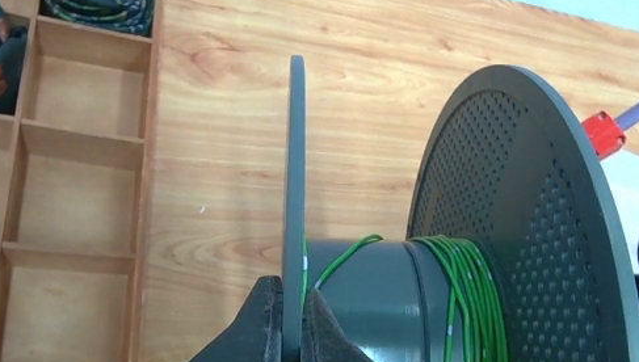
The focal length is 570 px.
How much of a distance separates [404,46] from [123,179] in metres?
0.334

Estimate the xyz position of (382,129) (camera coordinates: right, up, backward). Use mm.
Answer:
(60, 49, -557)

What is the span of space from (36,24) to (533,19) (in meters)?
0.577

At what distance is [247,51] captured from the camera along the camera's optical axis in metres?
0.525

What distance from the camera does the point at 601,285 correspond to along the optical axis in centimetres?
11.4

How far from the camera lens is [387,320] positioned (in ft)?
0.524

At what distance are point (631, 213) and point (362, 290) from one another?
1.989 feet

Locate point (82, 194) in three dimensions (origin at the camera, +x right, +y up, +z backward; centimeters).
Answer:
(-17.4, -1.0, -40.8)

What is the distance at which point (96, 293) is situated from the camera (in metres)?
0.383

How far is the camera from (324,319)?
0.374ft

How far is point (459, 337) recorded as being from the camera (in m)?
0.156

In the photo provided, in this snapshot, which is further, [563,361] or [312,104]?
[312,104]

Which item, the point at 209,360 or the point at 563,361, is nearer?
the point at 209,360

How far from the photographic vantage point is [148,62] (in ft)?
1.431

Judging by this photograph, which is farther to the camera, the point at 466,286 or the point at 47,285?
the point at 47,285

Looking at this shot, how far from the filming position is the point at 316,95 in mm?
539

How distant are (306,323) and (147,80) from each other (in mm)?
364
